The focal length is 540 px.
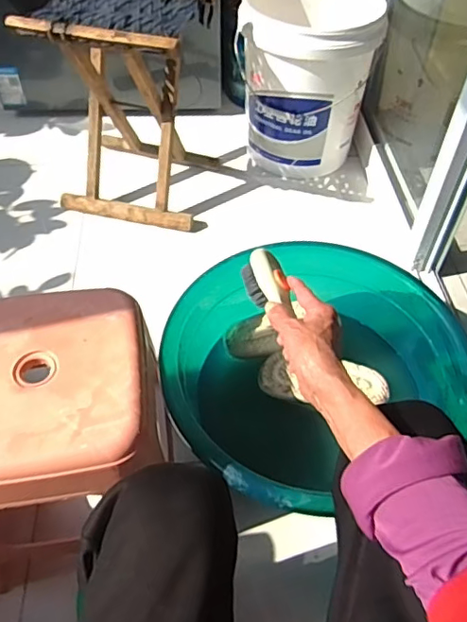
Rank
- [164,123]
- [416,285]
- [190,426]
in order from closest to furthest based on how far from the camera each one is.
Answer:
1. [190,426]
2. [416,285]
3. [164,123]

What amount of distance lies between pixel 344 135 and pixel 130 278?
61.3 cm

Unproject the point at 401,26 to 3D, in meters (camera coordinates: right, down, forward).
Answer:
(0.375, -0.634, 1.188)

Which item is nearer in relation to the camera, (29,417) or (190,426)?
(29,417)

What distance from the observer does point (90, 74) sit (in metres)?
1.025

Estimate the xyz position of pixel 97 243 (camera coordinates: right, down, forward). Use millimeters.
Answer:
(-290, -145, 1159)

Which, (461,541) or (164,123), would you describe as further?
(164,123)

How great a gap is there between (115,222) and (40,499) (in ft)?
2.391

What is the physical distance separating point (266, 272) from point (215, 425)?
37.2 cm

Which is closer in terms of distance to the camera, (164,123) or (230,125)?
(164,123)

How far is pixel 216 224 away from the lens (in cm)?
121.1

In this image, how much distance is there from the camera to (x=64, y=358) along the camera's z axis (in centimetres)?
63.7

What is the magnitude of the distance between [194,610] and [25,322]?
0.421 metres

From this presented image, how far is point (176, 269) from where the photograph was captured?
1.120m

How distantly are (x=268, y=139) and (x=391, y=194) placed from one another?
1.033ft

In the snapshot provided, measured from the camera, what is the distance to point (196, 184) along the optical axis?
1276mm

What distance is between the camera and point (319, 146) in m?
1.246

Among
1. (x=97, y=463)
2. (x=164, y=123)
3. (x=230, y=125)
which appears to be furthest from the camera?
(x=230, y=125)

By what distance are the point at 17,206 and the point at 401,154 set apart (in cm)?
91.2

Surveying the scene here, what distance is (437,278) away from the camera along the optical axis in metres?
1.096

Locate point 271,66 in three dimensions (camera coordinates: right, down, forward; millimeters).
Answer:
(80, -513, 1120)

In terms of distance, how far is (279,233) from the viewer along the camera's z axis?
1207 millimetres

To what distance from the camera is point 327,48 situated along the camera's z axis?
102.8 centimetres
